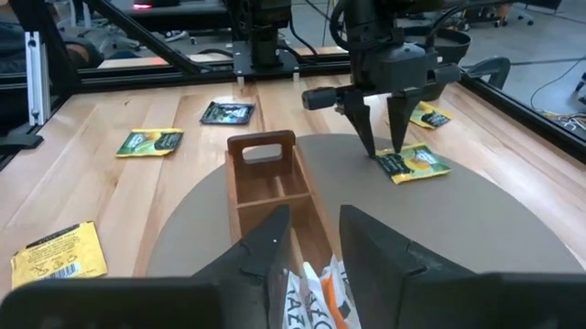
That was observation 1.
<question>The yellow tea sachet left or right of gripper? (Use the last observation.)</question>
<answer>left</answer>
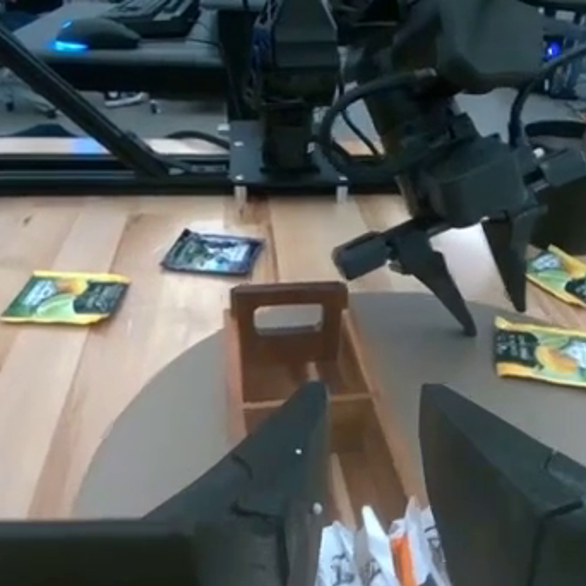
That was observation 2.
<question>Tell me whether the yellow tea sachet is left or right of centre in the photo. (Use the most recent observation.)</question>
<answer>right</answer>
